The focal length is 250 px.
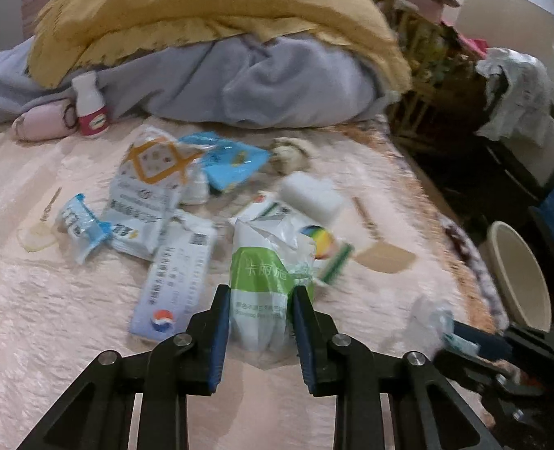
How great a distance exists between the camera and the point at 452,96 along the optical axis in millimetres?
887

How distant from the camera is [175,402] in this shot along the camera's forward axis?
49mm

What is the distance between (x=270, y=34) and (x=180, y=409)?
0.36 metres

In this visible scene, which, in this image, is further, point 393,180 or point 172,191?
point 393,180

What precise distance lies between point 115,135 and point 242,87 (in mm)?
209

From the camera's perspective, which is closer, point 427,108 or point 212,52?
point 212,52

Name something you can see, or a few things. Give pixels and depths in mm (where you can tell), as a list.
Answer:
- yellow quilt (203,12)
- grey blanket (284,84): 268 mm
- pale basin (517,273)
- pink bedspread (19,334)
- long label strip (174,285): 178 mm

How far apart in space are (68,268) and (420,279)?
35.3 cm

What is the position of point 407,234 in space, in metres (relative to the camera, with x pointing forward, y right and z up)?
(0.268, 0.153, -0.010)

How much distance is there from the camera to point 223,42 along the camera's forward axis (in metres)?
0.27

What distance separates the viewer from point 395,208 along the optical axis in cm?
29.4

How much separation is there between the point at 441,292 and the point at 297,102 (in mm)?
273

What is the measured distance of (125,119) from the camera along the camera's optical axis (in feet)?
1.07

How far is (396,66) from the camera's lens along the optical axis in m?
0.33

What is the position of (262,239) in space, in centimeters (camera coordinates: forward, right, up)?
(12.8, -0.7, -0.7)

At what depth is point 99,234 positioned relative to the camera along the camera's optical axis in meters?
0.19

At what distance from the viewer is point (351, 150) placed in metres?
0.34

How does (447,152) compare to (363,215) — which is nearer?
(363,215)
